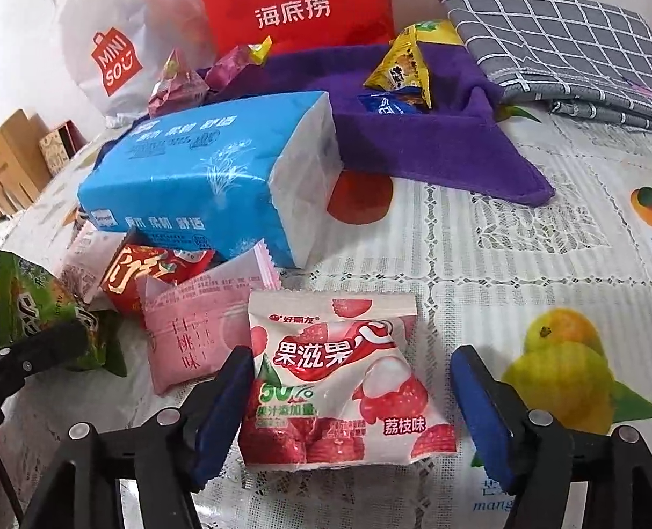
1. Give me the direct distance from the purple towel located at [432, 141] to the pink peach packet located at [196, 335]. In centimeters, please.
about 15.9 cm
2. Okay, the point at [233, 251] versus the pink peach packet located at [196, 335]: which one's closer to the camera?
the pink peach packet located at [196, 335]
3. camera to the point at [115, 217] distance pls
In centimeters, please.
about 17.4 cm
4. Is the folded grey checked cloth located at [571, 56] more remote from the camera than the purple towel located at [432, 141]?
yes
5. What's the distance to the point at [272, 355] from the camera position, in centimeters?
about 10.3 cm
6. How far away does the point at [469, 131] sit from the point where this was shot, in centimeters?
about 16.3 cm
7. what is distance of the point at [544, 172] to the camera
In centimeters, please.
about 17.7 cm
